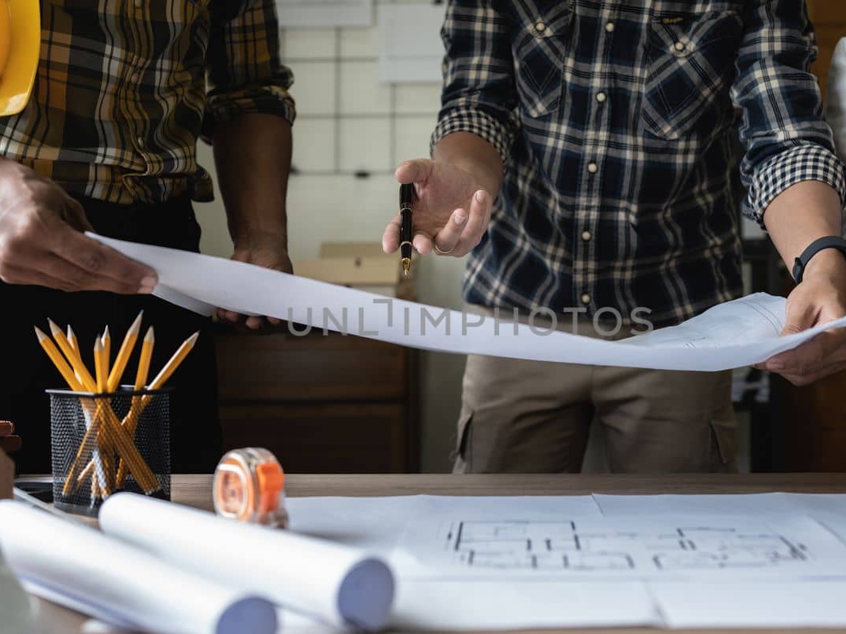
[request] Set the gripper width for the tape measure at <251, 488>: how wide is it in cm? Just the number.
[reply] 6.0
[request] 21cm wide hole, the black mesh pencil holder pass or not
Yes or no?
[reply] yes
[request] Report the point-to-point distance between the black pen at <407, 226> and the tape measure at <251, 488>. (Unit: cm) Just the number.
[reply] 50.0
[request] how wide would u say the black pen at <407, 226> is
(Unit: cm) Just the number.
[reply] 1.3
